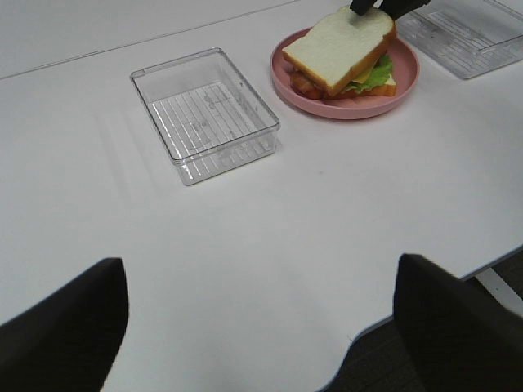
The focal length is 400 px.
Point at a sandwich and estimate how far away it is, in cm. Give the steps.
Location: (340, 60)
Edges: (283, 52), (386, 52)
Size in the image = 386 - 283 = 103 px
Physical size ≈ 13.6 cm
Distance from the camera = focal length × physical size / size in the image = 400 × 13.6 / 103 = 52.8 cm
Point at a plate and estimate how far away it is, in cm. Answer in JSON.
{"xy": [362, 106], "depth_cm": 54.4}
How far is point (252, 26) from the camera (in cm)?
70.6
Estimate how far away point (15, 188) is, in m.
0.482
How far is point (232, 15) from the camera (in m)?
0.732
